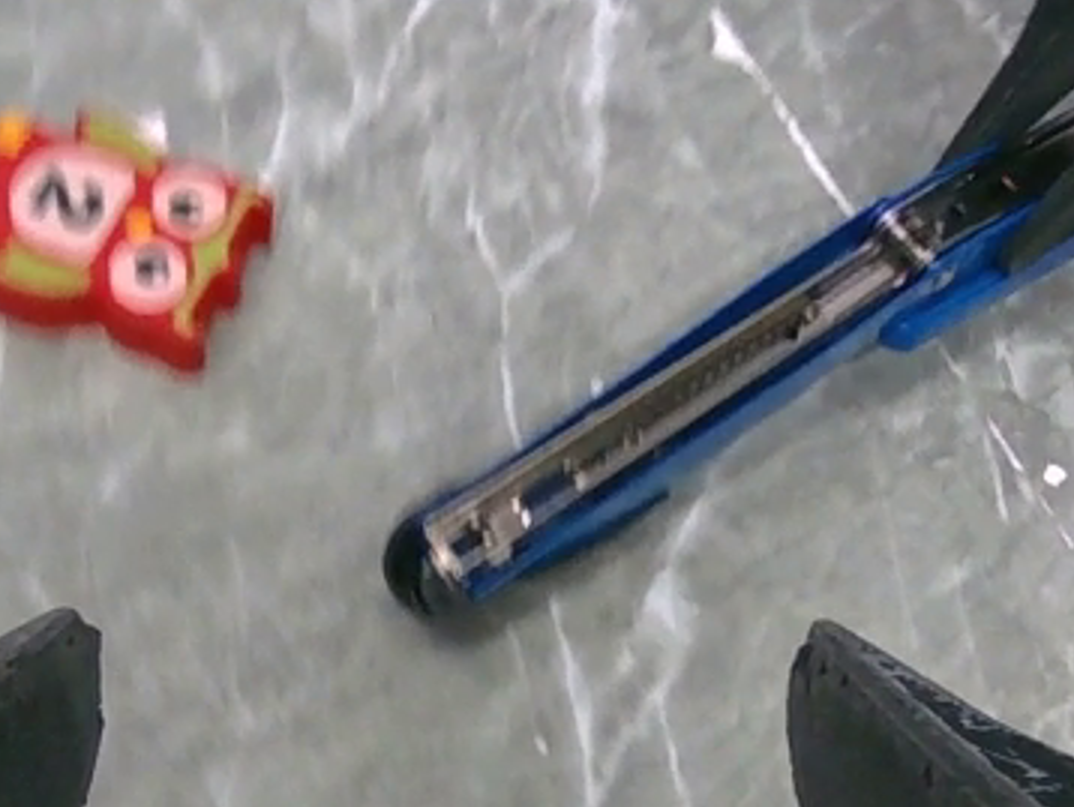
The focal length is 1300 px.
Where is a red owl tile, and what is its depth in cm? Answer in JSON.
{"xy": [103, 229], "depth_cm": 30.6}
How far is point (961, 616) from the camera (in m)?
0.325
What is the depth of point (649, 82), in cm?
38.6
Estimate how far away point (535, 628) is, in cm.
30.2
